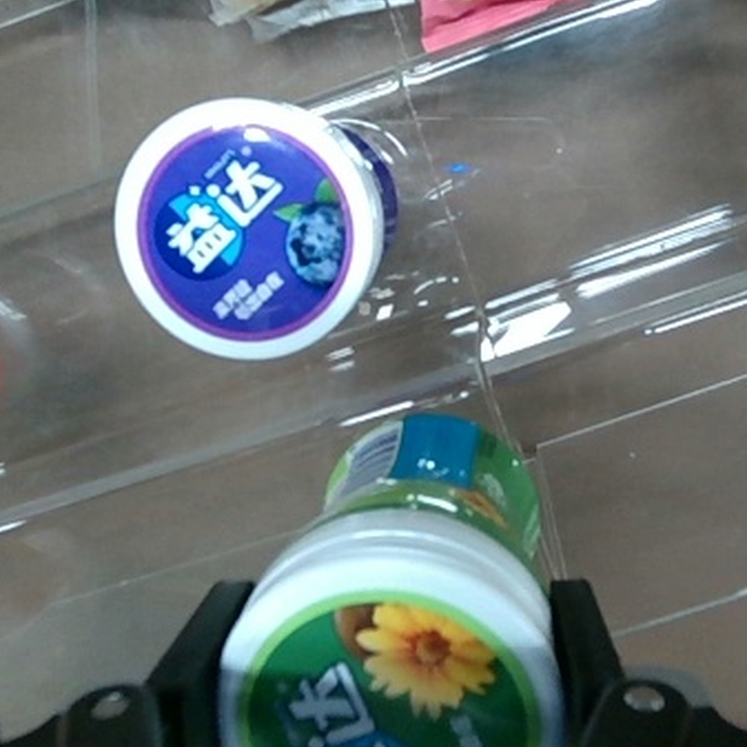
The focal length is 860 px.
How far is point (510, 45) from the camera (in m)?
0.330
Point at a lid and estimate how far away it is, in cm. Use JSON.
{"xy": [389, 688], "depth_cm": 12.5}
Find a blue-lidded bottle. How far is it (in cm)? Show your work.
Position in the image: (251, 227)
Opposite edges: (116, 230), (384, 230)
Span in pixels = 384 - 116 = 268 px
Real span ~ 5.6 cm
Depth = focal length * real span / span in pixels = 860 * 5.6 / 268 = 18.0 cm
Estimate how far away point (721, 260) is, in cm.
34.3
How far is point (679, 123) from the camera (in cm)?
33.4
